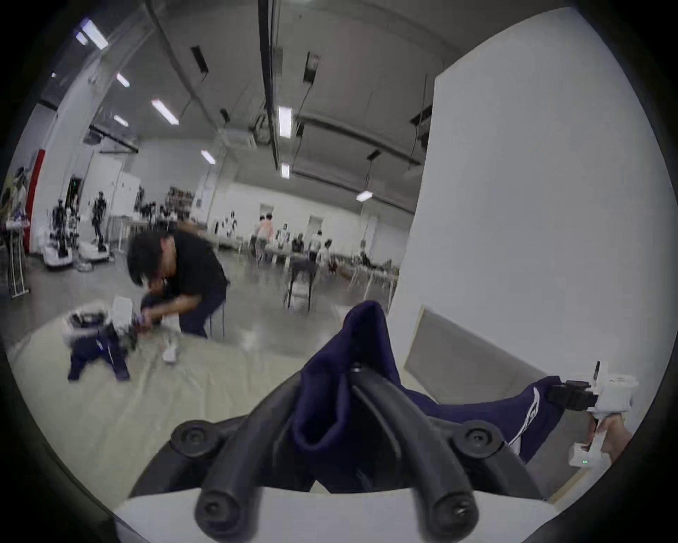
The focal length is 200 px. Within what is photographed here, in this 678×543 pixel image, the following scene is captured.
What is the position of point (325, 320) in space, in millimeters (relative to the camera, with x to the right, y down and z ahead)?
(-213, 729, 2984)

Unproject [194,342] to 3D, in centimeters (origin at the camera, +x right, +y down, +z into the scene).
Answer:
(-69.0, 33.3, 75.7)

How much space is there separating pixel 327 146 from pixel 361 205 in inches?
120.54

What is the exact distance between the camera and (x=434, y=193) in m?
1.295

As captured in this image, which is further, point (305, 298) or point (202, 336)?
point (305, 298)

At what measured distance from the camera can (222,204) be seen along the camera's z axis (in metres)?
7.267

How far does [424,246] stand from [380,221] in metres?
8.195

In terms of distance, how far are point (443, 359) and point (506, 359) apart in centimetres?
33.6

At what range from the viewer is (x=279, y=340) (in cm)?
204.4

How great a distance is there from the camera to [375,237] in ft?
29.708

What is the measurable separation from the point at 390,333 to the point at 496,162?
4.519 ft

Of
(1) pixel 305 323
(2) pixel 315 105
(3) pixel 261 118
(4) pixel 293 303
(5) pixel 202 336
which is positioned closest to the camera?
(5) pixel 202 336

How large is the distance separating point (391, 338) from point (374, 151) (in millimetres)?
8183

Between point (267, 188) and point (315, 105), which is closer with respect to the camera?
point (315, 105)

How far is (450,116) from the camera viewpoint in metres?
1.129

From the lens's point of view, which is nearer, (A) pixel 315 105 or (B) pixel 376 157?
(A) pixel 315 105

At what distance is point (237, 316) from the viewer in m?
2.281

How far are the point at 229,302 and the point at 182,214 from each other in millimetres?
7370

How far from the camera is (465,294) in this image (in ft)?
2.929

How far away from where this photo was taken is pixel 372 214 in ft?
29.490

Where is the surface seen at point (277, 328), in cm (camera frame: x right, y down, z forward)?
(-75.6, 68.4, 231.3)

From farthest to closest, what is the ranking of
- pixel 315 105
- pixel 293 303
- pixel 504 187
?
pixel 315 105
pixel 293 303
pixel 504 187

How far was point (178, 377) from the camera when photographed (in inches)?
20.29
